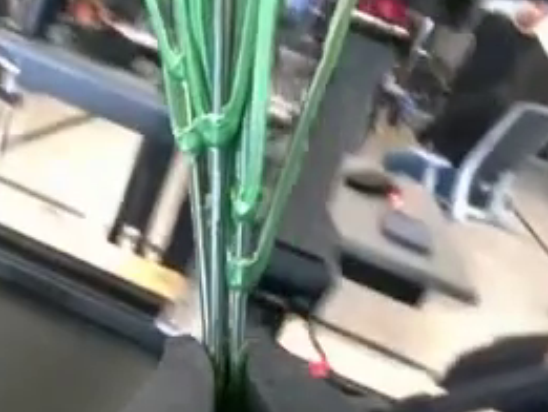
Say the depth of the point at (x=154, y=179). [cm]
235.5cm
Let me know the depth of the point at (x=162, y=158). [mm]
2319mm
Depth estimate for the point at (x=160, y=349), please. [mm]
620mm
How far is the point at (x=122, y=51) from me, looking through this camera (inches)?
41.7in
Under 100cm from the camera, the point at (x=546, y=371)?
yes
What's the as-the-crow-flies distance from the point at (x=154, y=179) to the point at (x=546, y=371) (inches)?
74.0in
